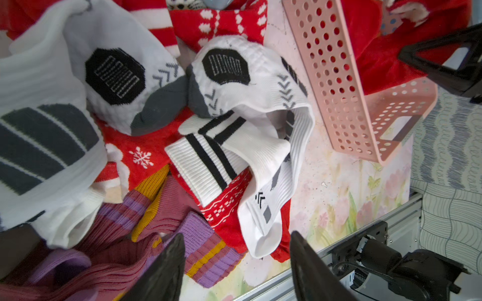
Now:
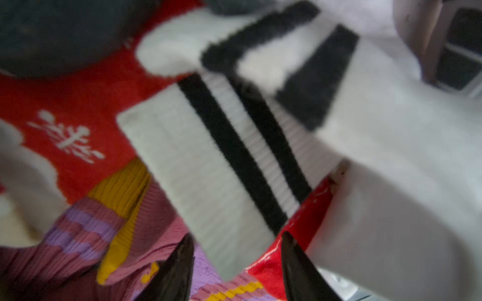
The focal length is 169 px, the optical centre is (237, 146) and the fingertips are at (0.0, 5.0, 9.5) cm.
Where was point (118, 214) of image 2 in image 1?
[148, 198]
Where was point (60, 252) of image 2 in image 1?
[112, 223]
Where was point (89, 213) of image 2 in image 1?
[133, 198]
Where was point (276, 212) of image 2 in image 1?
[221, 181]
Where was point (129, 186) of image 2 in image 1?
[156, 182]
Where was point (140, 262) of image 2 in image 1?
[154, 228]
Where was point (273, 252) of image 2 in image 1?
[227, 216]
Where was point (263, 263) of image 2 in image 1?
[222, 224]
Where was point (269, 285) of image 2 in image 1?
[228, 238]
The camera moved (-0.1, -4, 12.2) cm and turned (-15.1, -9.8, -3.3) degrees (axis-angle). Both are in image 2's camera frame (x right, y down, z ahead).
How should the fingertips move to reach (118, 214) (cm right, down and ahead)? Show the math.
Same point in image 1: (148, 198)
Lens distortion: small
With the camera's turn undone = (148, 198) rotated by (15.1, 9.8, 3.3) degrees = (184, 146)
Shift in y = 146 - 214 = -68 px
Pixels from centre = 146 - 146 = 0 px
Depth = (focal length * move down - pixels from centre * move ahead) / shift = (169 * (-4) - 0 * 12.2) / (-68) = (-676 - 0) / (-68) = -676 / (-68) = 9.9 cm
Right of the camera ≈ -7.0 cm
Down from the camera ≈ 3.7 cm
Offset = (right, down, depth) - fingertips = (-7.0, 3.7, 9.9) - (0.0, 5.0, 9.5) = (-7.0, -1.3, 0.4) cm
Between the fingers? no
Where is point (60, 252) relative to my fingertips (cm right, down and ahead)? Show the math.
Same point in image 1: (112, 223)
Lens distortion: small
With the camera's turn undone = (112, 223) rotated by (15.1, 9.8, 3.3) degrees = (156, 164)
Shift in x = 156 - 60 = 96 px
Pixels from centre = 156 - 237 = -81 px
Depth = (focal length * move right - pixels from centre * move ahead) / shift = (169 * (-0.1) - (-81) * 12.2) / 96 = (-16.9 - (-988.2)) / 96 = 971.3 / 96 = 10.1 cm
Right of the camera ≈ -10.6 cm
Down from the camera ≈ 6.0 cm
Offset = (right, down, depth) - fingertips = (-10.6, 6.0, 10.1) - (0.0, 5.0, 9.5) = (-10.6, 1.0, 0.6) cm
Between the fingers? no
